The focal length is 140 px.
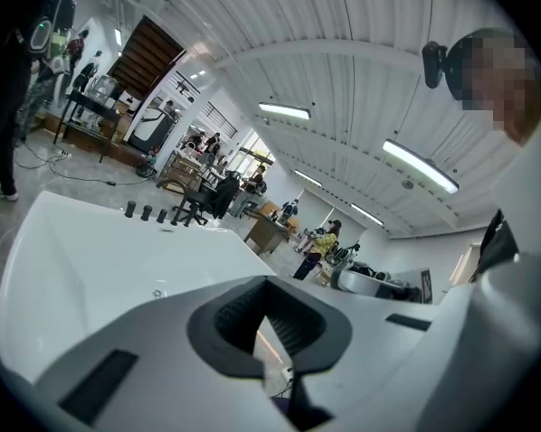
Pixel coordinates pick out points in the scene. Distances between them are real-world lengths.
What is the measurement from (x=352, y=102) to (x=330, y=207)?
11.405 feet

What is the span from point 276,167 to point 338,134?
109.00 inches

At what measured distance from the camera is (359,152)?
2.267 meters

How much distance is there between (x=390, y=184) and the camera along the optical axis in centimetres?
254.0

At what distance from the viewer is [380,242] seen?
159.04 inches

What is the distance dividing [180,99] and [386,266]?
37.240 ft

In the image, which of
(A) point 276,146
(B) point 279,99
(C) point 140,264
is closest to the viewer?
(C) point 140,264

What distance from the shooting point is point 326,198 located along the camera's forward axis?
450.2cm

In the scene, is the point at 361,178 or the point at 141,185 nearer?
the point at 141,185

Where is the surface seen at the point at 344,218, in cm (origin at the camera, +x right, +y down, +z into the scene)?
(255.6, 9.0, 446.9)

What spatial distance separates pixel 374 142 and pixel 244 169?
398.9 centimetres

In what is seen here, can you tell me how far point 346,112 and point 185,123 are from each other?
9.997 ft

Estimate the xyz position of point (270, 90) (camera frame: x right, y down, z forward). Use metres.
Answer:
(0.019, -2.439, 2.093)

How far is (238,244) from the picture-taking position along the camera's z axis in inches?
47.76

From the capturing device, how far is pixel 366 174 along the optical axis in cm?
290.2

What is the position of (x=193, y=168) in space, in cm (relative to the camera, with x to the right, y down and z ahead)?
(-169.5, -104.3, 265.4)

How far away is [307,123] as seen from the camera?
2.504 meters

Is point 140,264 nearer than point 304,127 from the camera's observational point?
Yes

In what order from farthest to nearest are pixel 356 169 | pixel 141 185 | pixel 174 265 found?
pixel 356 169 > pixel 141 185 > pixel 174 265

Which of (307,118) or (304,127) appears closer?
(307,118)

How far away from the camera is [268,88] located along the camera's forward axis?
204.4 centimetres

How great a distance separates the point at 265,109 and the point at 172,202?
2488mm

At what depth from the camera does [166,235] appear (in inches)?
26.47
